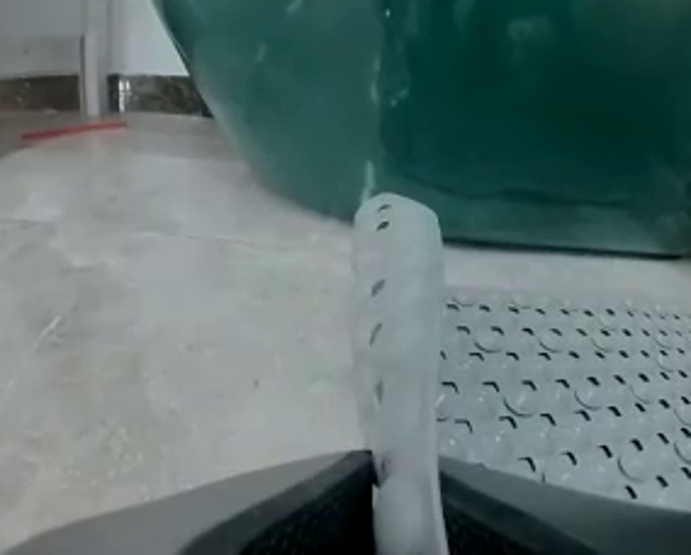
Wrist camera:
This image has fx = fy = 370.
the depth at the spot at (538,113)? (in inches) The camera is 11.0 in from the spot at (538,113).
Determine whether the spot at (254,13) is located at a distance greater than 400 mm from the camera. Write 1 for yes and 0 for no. 0
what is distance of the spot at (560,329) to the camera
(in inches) Estimated at 10.7 in.
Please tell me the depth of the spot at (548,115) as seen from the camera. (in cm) That's 28.1 cm.
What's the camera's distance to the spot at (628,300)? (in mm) Maybe 326 mm.
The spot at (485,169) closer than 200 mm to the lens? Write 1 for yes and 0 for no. 0
